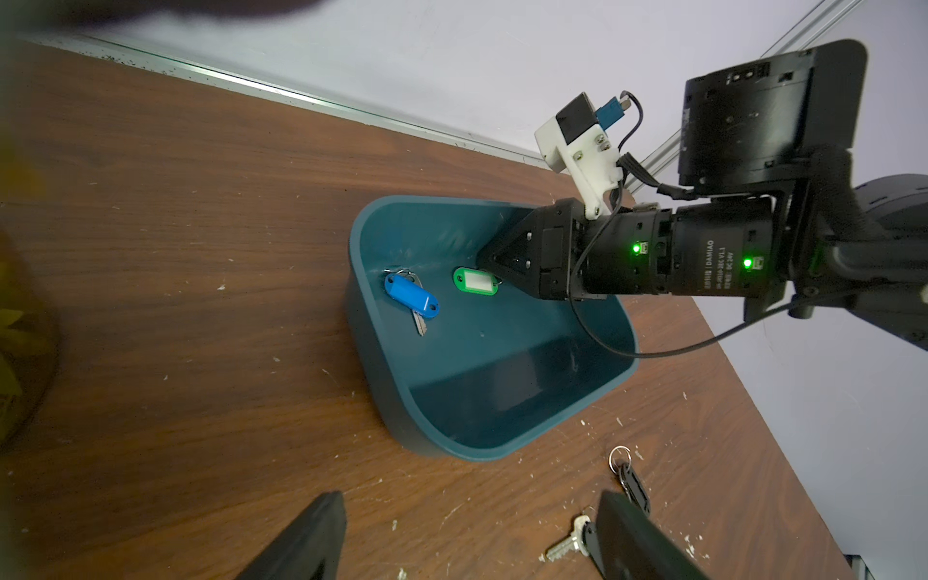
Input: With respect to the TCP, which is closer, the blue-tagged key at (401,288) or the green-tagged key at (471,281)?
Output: blue-tagged key
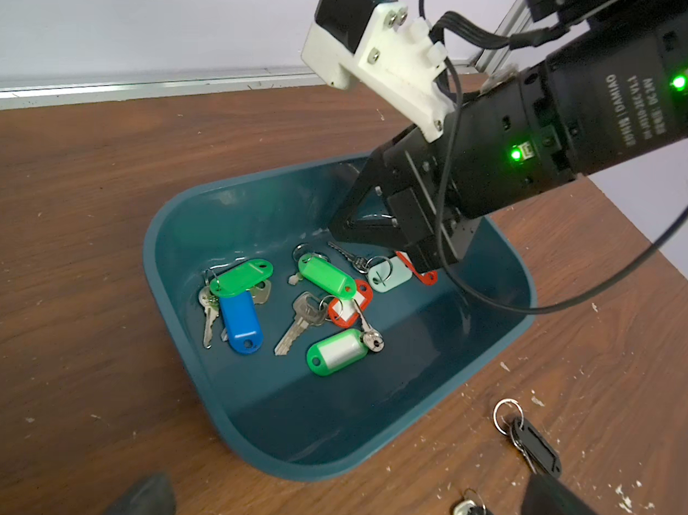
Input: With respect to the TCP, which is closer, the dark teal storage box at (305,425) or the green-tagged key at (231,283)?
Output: dark teal storage box
